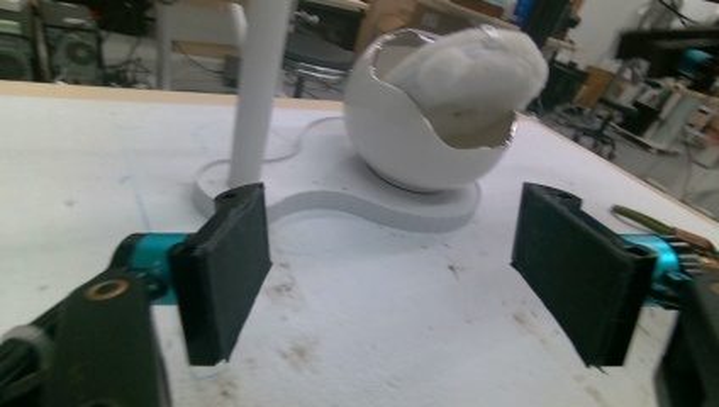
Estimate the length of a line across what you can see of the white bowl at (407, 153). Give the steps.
Actual size ≈ 12.2 cm
Opposite edges: (359, 60), (479, 175)
Apparent size = √((479 - 359)² + (175 - 60)²) = 166 px
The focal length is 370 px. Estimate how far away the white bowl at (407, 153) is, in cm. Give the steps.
Distance from the camera = focal length · actual size / apparent size = 370 · 12.2 / 166 = 27.2 cm
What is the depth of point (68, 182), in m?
0.213
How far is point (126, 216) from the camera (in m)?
0.205
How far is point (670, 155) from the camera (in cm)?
370.8
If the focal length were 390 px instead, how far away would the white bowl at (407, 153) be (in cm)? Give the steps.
Distance from the camera = focal length · actual size / apparent size = 390 · 12.2 / 166 = 28.7 cm
